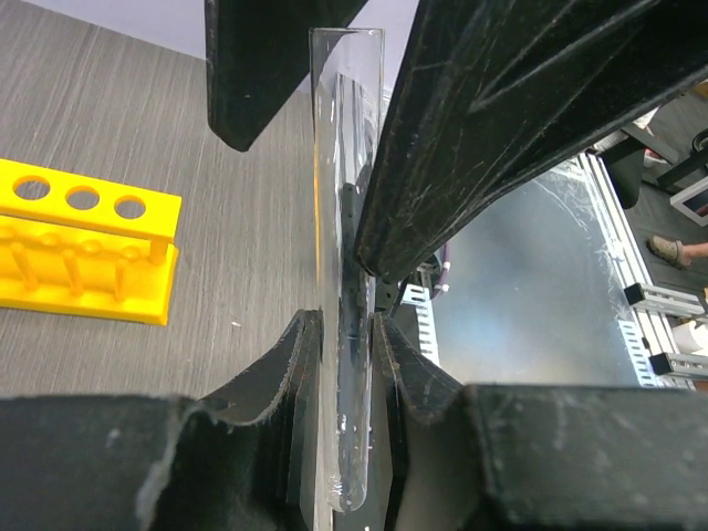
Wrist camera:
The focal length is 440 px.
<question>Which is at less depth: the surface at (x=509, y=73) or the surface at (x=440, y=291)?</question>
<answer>The surface at (x=509, y=73).</answer>
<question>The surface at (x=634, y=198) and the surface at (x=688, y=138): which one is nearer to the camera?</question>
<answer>The surface at (x=634, y=198).</answer>
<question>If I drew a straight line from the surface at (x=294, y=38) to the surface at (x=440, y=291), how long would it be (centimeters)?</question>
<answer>44.1cm.</answer>
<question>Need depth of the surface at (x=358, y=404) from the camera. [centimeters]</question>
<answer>13.9cm.</answer>
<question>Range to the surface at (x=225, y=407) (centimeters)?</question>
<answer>6.9cm.</answer>
